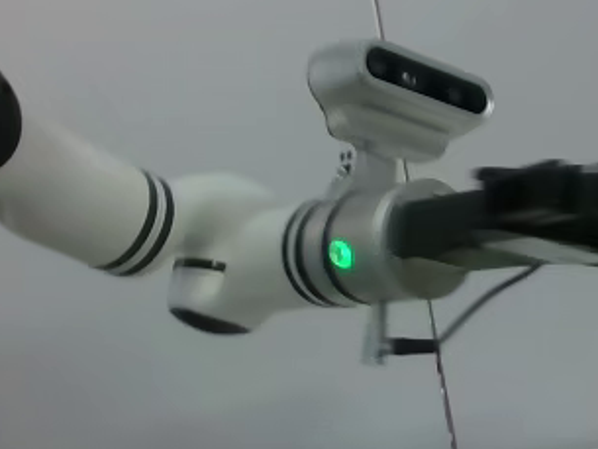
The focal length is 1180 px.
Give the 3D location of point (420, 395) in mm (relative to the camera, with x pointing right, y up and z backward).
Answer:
(90, -128, -879)

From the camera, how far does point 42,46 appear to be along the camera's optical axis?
33.74 inches

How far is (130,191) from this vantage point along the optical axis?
23.99 inches

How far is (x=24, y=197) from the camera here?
22.46 inches

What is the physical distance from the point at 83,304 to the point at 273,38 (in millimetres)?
234

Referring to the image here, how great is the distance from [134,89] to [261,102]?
89 mm

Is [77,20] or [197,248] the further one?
[77,20]

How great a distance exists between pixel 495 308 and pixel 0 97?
460mm

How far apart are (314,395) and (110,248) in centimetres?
30.8

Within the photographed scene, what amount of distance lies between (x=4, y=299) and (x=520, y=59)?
1.334ft

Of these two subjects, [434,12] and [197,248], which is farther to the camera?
[434,12]

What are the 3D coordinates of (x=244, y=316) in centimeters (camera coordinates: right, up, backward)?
(-2.9, -4.9, -64.0)

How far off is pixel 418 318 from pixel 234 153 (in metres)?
0.182

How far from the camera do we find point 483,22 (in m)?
0.860

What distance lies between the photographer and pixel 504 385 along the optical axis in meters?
0.885

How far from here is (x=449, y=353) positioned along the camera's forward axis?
2.893 feet

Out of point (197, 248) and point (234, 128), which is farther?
point (234, 128)

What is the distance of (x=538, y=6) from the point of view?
86.0cm

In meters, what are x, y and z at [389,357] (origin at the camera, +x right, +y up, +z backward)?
(0.067, -0.099, -0.878)

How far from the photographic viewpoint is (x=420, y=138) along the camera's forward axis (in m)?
0.589

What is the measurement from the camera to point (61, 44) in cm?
85.7
